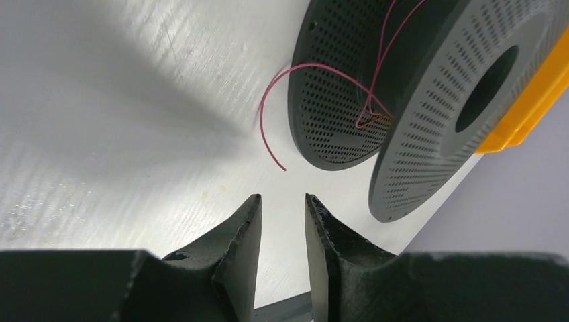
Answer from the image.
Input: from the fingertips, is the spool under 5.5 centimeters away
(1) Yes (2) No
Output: (2)
